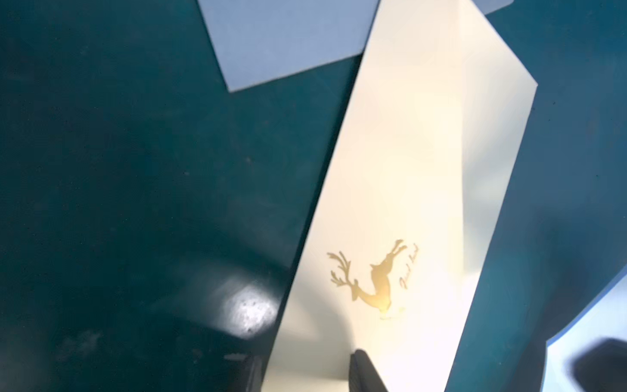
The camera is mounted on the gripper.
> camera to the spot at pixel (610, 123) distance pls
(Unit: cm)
It's roughly 21 cm from the lens.
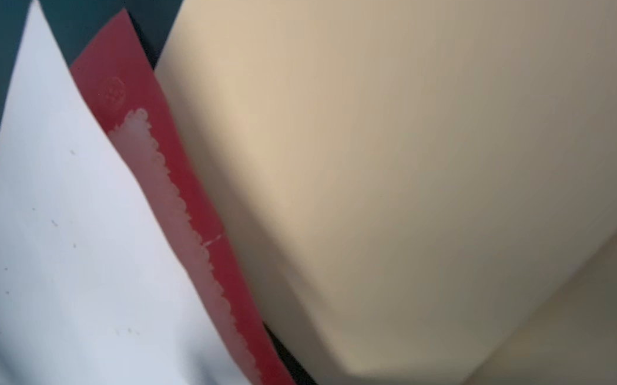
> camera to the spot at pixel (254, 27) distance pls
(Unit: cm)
It's roughly 9 cm from the lens.
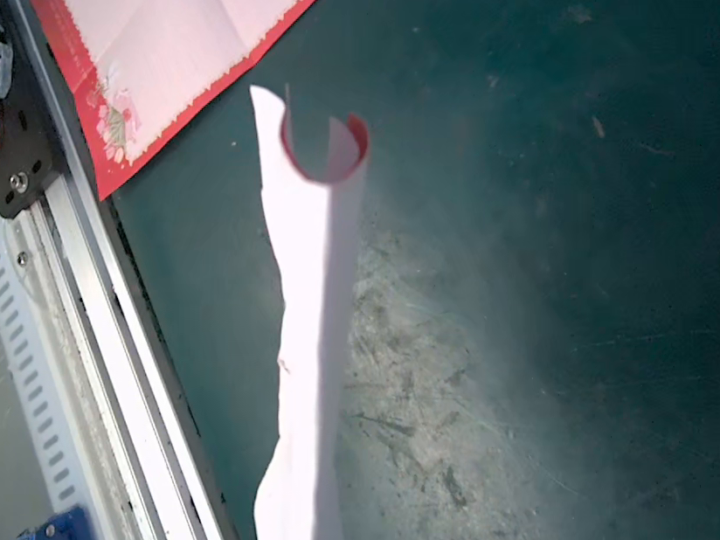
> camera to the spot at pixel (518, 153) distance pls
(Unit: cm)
It's roughly 25 cm from the lens.
